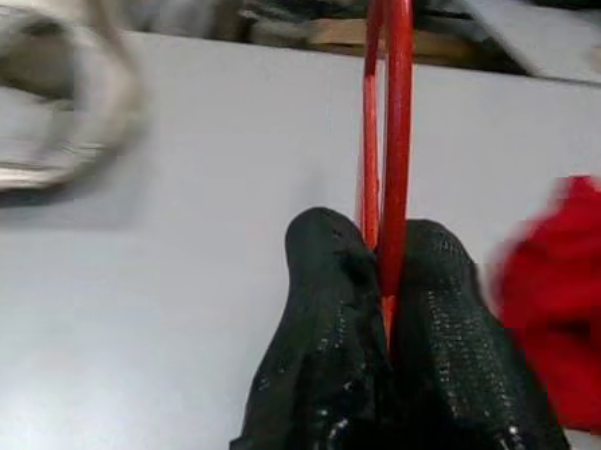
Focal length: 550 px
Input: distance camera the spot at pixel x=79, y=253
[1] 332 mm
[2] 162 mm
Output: 1
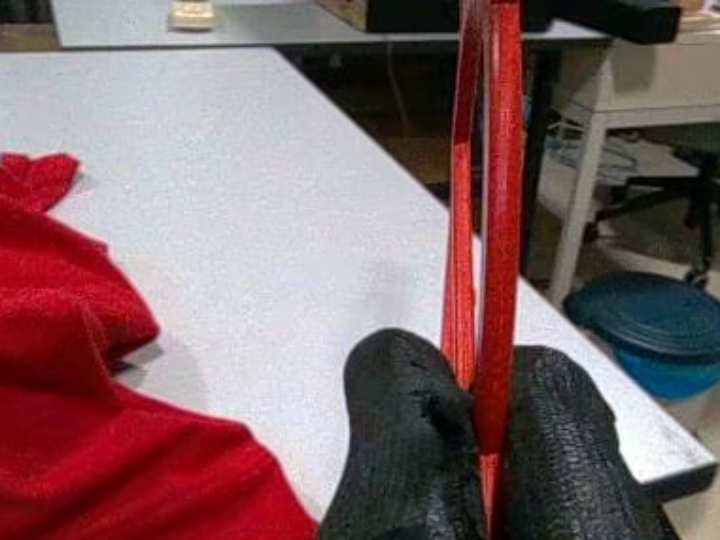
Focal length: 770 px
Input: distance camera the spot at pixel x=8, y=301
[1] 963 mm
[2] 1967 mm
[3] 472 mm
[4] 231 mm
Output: 4
